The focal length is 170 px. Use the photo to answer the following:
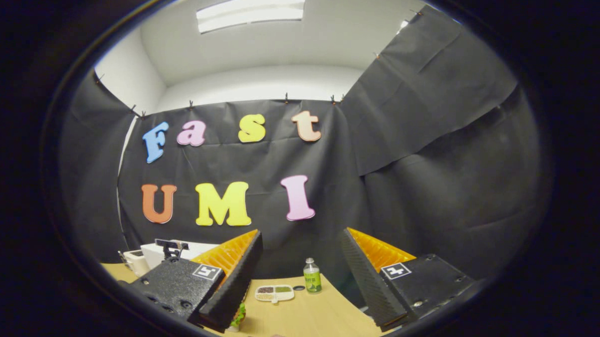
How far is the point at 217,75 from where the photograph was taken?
142.3 centimetres

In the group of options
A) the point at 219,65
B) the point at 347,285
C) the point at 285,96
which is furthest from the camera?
the point at 219,65

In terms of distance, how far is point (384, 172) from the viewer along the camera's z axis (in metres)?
0.778

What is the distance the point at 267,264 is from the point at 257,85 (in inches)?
68.21

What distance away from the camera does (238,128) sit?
106.0cm

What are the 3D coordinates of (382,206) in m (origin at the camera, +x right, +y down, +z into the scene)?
(0.449, 0.234, 0.775)

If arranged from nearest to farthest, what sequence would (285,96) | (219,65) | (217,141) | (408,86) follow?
(408,86) < (217,141) < (285,96) < (219,65)

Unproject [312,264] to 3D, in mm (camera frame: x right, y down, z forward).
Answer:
(51, 415, 513)

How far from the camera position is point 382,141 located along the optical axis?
0.786 m

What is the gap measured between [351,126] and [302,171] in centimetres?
51.5

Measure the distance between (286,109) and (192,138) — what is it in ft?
2.453

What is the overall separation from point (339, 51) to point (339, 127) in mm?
1456

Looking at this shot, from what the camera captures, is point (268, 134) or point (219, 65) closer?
point (268, 134)

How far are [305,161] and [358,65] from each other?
6.324 feet

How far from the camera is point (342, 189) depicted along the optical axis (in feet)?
3.123

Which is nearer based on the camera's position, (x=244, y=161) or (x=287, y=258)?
(x=287, y=258)

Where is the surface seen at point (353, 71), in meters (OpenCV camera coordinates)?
(0.742, -1.496, 1.738)

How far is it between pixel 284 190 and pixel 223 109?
84.5 cm

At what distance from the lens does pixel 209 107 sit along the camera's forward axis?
3.395 feet

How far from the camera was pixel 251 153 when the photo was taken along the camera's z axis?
1014 millimetres

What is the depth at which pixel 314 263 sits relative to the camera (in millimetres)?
789

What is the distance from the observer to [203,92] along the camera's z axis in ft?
4.171

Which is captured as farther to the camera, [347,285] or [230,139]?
[230,139]
